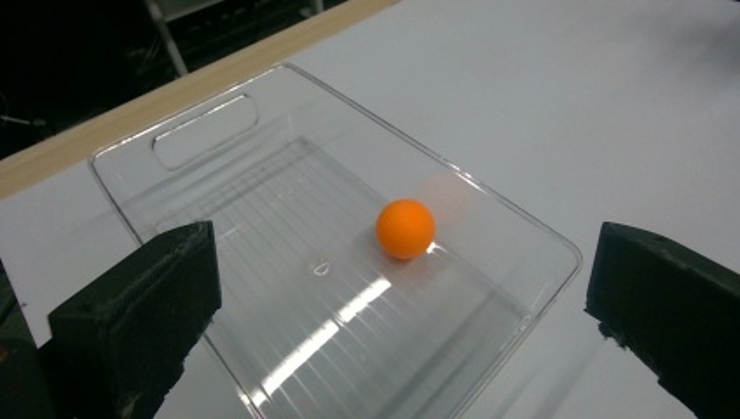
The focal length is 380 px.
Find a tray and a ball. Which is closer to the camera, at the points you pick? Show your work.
Tray: pixel (513, 220), depth ≈ 29.4 cm
Ball: pixel (405, 229), depth ≈ 24.6 cm
Comparison: 24.6 < 29.4
Answer: ball
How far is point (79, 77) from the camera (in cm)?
119.0
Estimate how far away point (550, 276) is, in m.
0.264
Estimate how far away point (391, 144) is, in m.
0.356
